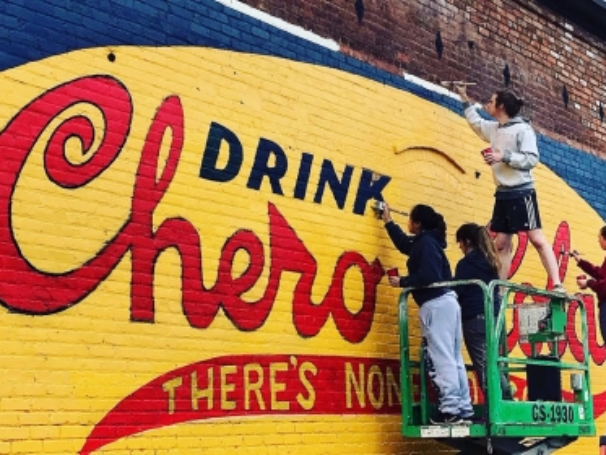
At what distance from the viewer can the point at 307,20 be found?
834 cm

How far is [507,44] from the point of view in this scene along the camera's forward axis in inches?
426

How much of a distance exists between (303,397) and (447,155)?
2.93m

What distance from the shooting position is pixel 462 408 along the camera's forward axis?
7.56 meters

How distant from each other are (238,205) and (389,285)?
1.73 metres

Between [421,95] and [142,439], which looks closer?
[142,439]

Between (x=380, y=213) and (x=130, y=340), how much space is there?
279 centimetres

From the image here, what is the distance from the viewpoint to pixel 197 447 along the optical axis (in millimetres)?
6805

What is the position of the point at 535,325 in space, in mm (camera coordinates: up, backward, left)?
(-730, -8407, -1726)

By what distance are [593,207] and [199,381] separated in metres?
6.15

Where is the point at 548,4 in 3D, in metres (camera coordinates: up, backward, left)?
(2.26, -11.46, -2.48)

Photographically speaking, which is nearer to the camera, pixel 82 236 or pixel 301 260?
pixel 82 236

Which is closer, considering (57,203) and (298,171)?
(57,203)

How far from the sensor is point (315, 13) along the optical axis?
8438mm

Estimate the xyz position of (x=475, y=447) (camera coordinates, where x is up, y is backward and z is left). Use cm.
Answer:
(-154, -790, -120)

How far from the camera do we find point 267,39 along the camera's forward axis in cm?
794

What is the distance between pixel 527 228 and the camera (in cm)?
868

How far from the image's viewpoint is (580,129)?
1184 centimetres

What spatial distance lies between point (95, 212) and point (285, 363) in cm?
180

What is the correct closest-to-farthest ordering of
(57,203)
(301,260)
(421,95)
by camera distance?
(57,203) → (301,260) → (421,95)

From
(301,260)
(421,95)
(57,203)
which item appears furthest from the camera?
(421,95)

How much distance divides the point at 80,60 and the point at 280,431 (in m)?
2.70

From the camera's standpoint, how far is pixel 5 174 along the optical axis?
19.9 ft
